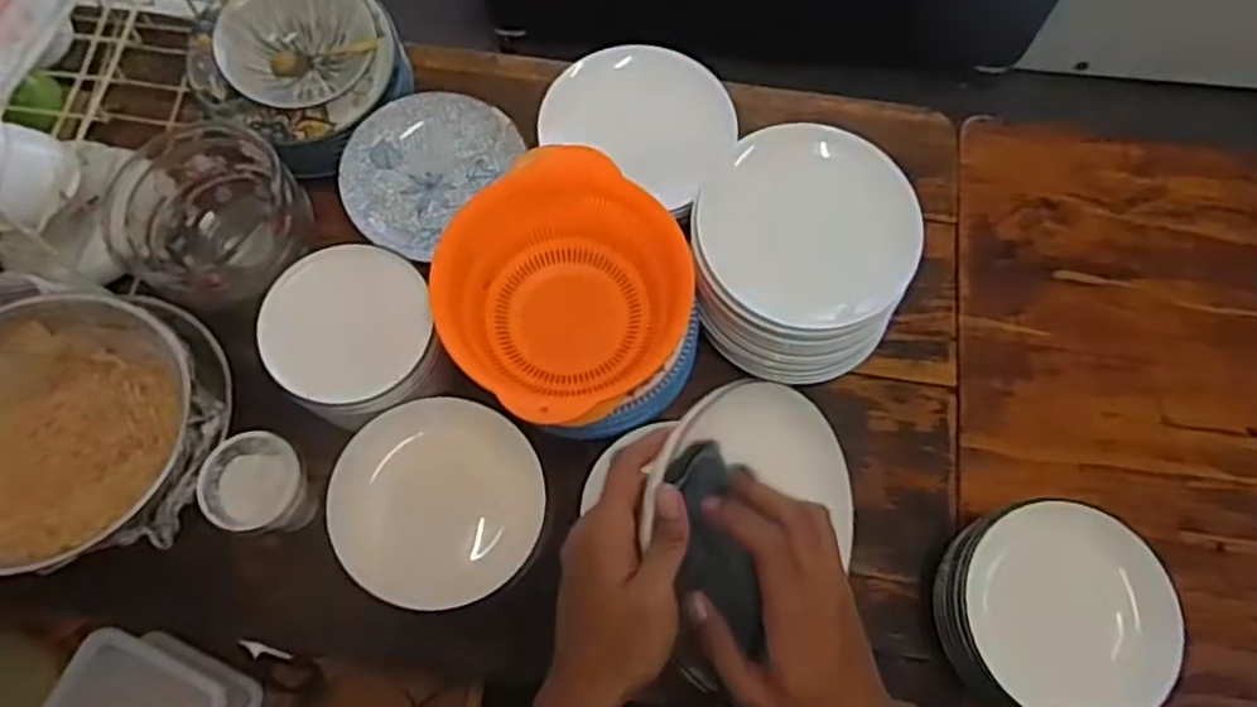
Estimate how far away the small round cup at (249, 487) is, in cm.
78.8
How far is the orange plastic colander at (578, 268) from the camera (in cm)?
77.8
